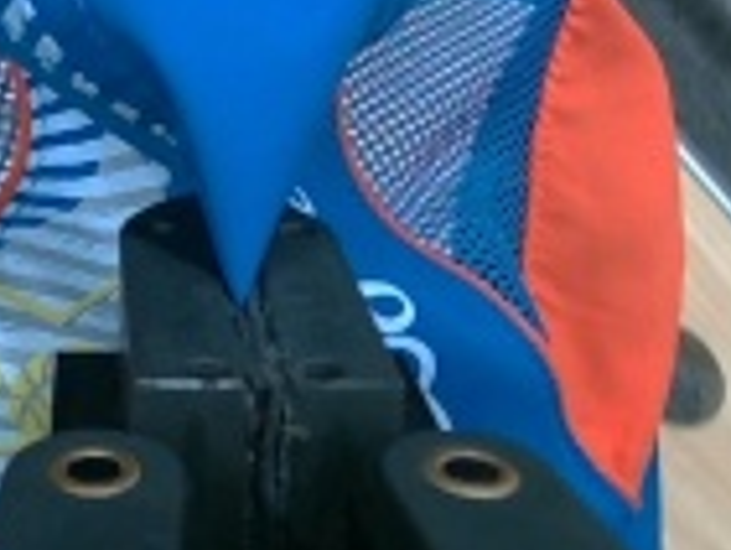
Of the spot at <692, 428> and the spot at <147, 64>, the one sitting further away is the spot at <692, 428>.
The distance between the camera and the spot at <158, 386> comes out to 3in.
The z-distance from the camera to the spot at <101, 85> is 4in.
The distance from the spot at <101, 85> to the spot at <329, 256> is 1in.
From the camera's viewpoint, the farther of the spot at <515, 272> and the spot at <329, 256> is the spot at <515, 272>.
Along the camera's viewing axis, the spot at <427, 454> is 3in out.
